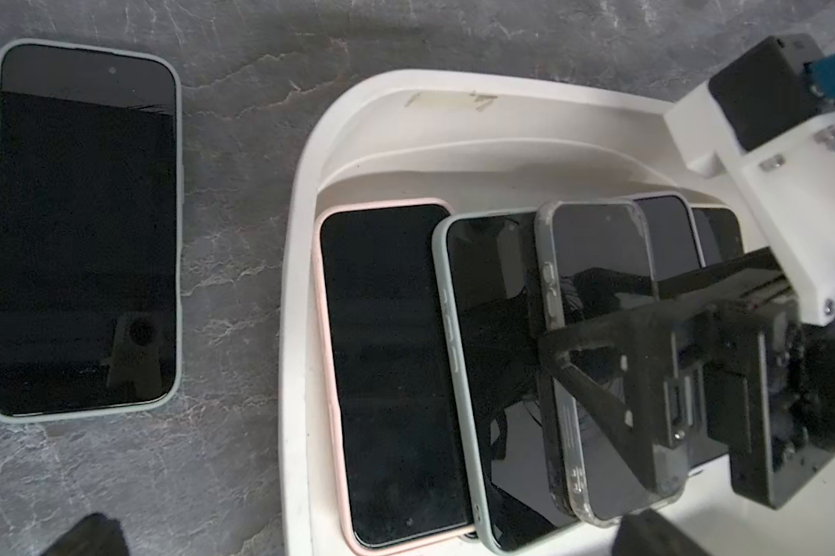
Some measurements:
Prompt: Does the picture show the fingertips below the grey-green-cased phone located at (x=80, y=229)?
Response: Yes.

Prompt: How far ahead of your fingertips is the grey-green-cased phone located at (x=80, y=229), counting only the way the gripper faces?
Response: Moving straight along its axis, the tool tip reaches the level of the grey-green-cased phone located at (x=80, y=229) after 0.141 m.

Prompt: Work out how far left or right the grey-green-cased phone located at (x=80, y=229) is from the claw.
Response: Seen from the wrist camera, the grey-green-cased phone located at (x=80, y=229) is offset from the fingertips by 0.123 m left.

